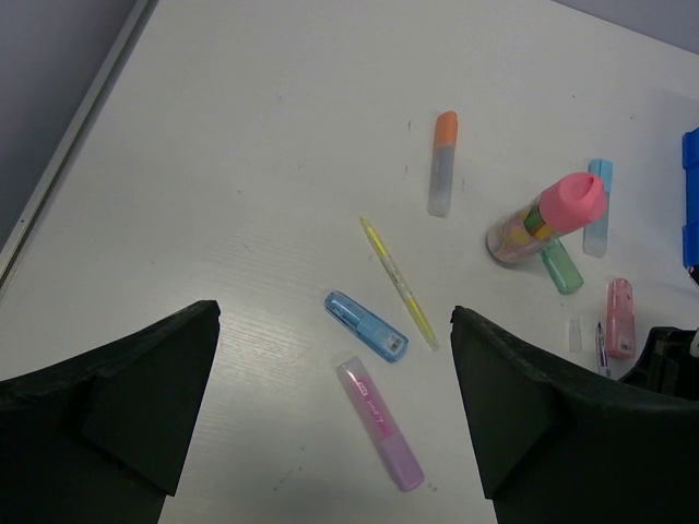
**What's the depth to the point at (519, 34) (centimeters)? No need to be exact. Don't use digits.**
fifty-four centimetres

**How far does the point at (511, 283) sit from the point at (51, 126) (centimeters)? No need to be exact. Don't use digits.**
forty-eight centimetres

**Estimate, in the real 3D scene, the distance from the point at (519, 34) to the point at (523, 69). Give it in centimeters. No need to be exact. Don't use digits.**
five centimetres

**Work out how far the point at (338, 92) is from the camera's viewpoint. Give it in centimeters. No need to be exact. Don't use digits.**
forty-six centimetres

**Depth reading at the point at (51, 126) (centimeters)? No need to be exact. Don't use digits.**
forty-one centimetres

